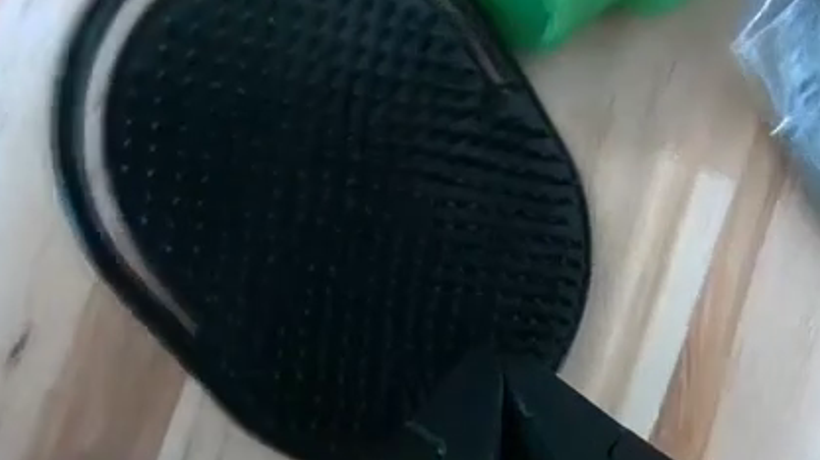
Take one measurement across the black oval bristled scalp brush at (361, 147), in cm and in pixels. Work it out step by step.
True span ~ 7.7 cm
Edges: (115, 288), (513, 61)
Apparent span = sqrt((513 - 115)**2 + (288 - 61)**2) = 458 px
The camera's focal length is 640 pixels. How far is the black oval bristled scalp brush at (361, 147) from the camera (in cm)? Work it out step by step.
Distance from the camera = focal length * true span / apparent span = 640 * 7.7 / 458 = 10.8 cm
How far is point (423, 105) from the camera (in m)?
0.108
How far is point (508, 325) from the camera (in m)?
0.115
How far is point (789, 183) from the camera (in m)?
0.140
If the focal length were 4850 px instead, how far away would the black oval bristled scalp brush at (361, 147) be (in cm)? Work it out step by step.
Distance from the camera = focal length * true span / apparent span = 4850 * 7.7 / 458 = 81.5 cm
